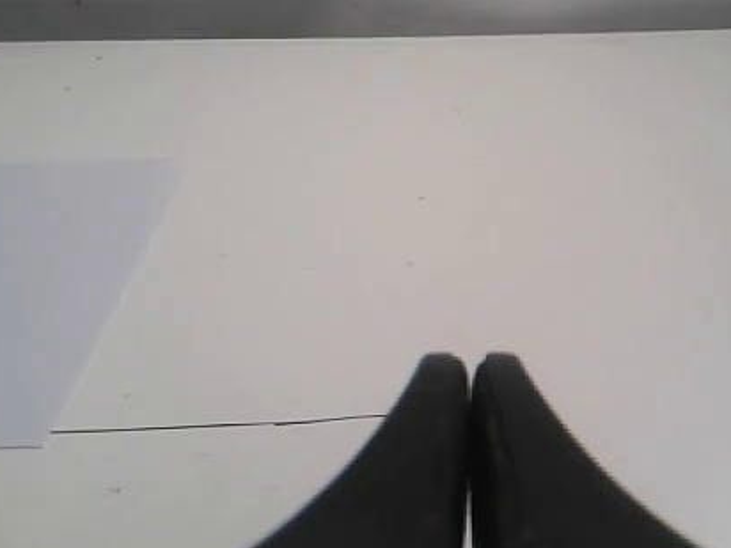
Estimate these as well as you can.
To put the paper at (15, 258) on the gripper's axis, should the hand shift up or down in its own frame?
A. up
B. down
B. down

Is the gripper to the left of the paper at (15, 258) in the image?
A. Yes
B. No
B. No

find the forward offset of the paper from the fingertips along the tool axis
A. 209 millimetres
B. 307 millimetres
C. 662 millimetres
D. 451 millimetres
B. 307 millimetres

